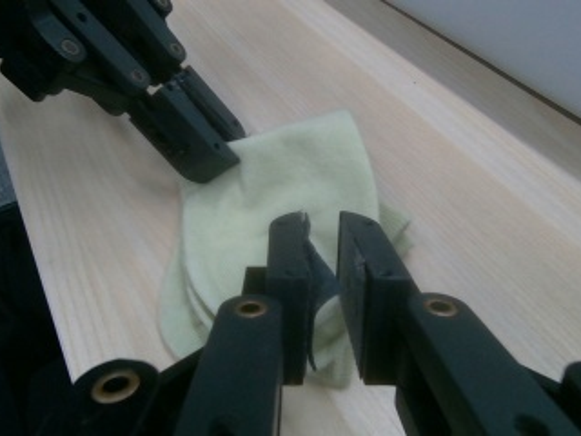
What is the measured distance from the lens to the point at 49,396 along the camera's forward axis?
220mm

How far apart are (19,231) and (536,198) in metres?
0.340

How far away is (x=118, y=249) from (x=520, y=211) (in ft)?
0.564

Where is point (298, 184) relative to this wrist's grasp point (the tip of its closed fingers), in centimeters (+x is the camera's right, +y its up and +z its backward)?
(-0.4, 1.9, -3.2)

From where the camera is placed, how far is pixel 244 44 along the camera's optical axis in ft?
0.790

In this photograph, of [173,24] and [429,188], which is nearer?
[429,188]

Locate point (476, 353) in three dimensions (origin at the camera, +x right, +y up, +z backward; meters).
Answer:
(0.026, -0.019, -0.055)

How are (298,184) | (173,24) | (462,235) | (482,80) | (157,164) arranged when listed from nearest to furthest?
1. (298,184)
2. (462,235)
3. (157,164)
4. (482,80)
5. (173,24)

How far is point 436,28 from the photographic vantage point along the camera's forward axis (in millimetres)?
236

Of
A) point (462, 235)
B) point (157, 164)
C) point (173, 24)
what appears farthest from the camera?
point (173, 24)

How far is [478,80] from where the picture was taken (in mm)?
219

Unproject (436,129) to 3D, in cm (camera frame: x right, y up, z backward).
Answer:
(7.3, 4.4, -19.9)

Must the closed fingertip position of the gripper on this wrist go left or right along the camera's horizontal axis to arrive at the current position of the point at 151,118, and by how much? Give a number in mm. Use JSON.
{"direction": "left", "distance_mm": 59}

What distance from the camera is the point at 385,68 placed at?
0.742 ft

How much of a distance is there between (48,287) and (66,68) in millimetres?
86

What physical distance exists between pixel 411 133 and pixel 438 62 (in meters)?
0.061

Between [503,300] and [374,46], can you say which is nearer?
[503,300]

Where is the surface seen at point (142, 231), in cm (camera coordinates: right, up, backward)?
(-6.4, -0.6, -16.8)

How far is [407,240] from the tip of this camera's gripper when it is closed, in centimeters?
6.6

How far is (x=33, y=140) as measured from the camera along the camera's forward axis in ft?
0.653

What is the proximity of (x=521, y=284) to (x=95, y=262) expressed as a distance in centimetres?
17.0

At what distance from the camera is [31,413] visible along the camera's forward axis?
216mm

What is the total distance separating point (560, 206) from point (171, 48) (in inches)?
7.00

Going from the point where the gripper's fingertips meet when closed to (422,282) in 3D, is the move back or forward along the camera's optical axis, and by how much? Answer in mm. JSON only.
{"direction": "forward", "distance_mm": 42}

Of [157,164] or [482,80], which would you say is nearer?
[157,164]

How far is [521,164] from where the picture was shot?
18.6 centimetres

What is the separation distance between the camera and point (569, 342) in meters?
0.141
